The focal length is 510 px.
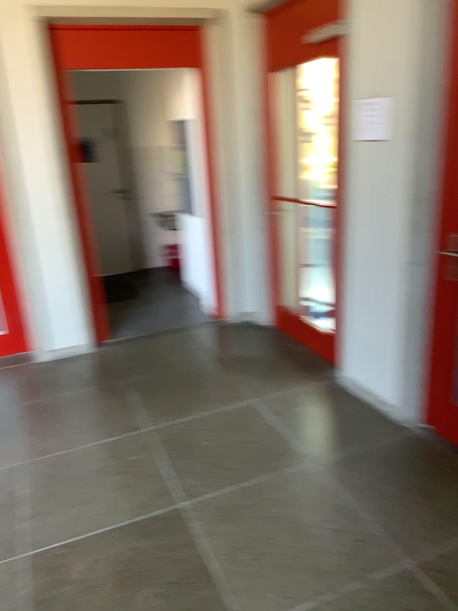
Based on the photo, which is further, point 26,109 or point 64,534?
point 26,109

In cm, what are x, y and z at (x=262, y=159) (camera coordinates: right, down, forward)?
(25, -102, 373)

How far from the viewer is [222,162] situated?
4.11m

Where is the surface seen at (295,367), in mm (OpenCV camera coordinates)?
(468, 474, 3488)

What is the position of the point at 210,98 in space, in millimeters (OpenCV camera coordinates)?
(-142, -1580, 3979)

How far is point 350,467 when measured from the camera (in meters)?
2.43

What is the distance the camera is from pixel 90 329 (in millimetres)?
4129

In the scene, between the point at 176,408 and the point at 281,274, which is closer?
the point at 176,408

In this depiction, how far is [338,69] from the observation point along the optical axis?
262 cm

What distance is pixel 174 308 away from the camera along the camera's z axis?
16.0 ft

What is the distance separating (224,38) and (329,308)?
221 cm

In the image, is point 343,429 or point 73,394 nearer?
point 343,429

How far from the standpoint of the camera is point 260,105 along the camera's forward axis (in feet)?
11.8

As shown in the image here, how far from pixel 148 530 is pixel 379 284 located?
163 centimetres

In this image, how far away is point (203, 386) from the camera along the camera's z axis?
10.9ft

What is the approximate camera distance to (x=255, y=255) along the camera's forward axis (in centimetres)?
412

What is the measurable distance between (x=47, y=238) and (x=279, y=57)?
6.80 ft

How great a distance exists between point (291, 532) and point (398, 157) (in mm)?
1749

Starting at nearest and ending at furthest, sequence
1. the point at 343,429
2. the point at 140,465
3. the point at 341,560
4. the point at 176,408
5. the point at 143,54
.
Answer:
the point at 341,560
the point at 140,465
the point at 343,429
the point at 176,408
the point at 143,54

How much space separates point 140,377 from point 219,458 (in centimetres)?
113

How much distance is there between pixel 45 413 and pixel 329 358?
5.93 ft

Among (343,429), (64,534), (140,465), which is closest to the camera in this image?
(64,534)

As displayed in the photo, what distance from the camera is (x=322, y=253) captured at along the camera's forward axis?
318 cm
